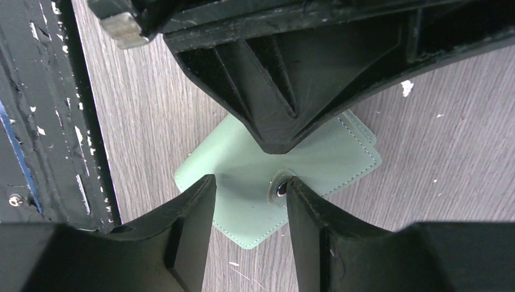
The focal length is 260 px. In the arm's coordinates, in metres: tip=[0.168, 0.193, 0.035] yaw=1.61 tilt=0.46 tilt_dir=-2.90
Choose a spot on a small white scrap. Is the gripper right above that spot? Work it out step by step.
Small white scrap: at (406, 90)
Where the gripper would land: (249, 176)
Offset right in the picture: about 0.086 m
Offset up in the picture: about 0.048 m
Picture right, in the arm's axes = (cos(yaw), sin(yaw)) = (cos(1.61), sin(1.61)) = (-0.039, 0.999)
Picture up, in the arm's axes = (-sin(yaw), cos(yaw)) = (-0.999, -0.039)
Move = offset right * picture right + offset up * picture up = 0.086 * (-0.039, 0.999) + 0.048 * (-0.999, -0.039) = (-0.051, 0.084) m
New position = tip + move = (0.168, 0.193) + (-0.051, 0.084) = (0.117, 0.277) m
Length of the move = sqrt((-0.051)^2 + 0.084^2) = 0.098 m
Lined up (within 0.02 m)? 0.098 >= 0.02, so no
